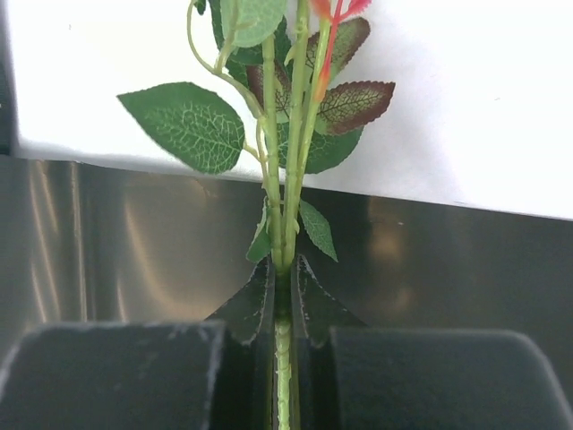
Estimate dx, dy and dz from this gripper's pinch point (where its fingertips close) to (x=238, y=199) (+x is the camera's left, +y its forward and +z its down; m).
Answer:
(0.020, 0.005, -0.027)

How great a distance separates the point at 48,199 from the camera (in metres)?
0.163

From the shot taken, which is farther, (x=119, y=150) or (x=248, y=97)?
(x=119, y=150)

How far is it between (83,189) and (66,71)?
0.170ft

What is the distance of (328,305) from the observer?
3.49 inches

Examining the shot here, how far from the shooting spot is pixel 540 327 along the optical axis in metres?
0.154

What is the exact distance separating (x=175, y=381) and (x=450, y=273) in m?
0.147

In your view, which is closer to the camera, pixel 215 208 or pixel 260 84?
pixel 260 84

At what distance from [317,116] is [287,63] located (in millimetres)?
19

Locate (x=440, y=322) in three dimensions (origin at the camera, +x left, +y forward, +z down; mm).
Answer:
(-70, 158, 47)

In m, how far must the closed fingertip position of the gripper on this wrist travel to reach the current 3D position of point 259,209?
0.025

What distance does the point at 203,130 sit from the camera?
11.1 cm

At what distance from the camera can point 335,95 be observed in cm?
11.6

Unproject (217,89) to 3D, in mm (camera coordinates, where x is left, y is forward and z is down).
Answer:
(29, 146, -55)

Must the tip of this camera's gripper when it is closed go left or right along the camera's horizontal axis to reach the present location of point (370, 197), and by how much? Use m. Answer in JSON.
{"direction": "right", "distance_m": 0.037}

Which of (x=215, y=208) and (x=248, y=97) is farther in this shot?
(x=215, y=208)

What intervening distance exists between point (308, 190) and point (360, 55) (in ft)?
0.190

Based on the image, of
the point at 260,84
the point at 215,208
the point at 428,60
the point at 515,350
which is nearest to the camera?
the point at 515,350

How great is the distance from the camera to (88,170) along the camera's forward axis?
0.158 metres

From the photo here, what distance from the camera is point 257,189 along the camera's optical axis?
152 millimetres

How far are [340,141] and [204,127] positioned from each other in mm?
48

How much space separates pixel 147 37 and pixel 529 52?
15.2cm

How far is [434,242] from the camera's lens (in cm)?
15.0

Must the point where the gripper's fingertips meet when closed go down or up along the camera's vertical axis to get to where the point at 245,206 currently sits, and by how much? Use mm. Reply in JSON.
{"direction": "up", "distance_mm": 23}

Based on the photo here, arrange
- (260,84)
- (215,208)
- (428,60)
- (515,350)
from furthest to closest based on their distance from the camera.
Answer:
(215,208)
(428,60)
(260,84)
(515,350)

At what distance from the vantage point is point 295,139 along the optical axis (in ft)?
0.372

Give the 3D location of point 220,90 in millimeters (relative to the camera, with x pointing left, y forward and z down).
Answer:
(28, 145, -54)
